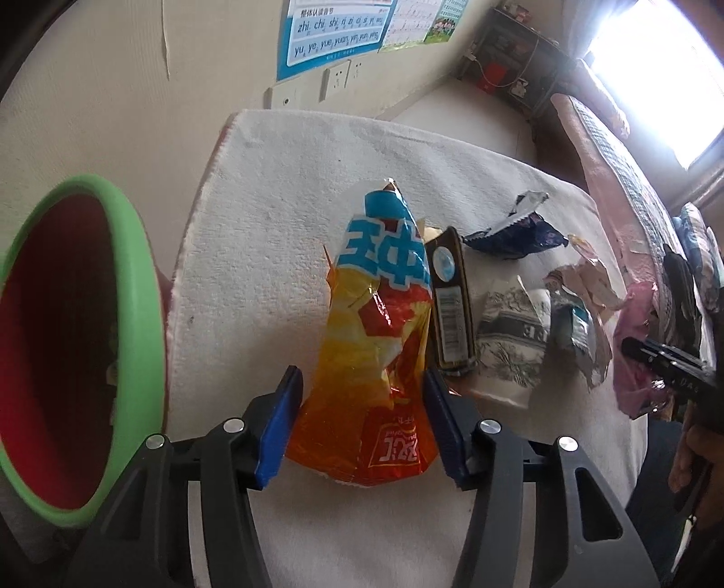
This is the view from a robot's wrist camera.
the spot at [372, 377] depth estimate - 98 mm.
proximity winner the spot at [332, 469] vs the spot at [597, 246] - The spot at [332, 469].
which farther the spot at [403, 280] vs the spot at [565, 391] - The spot at [565, 391].
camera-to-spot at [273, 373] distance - 138 mm.
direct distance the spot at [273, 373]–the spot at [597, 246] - 424 mm.
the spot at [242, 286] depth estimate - 150 mm.
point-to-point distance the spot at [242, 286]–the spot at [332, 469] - 109 mm.
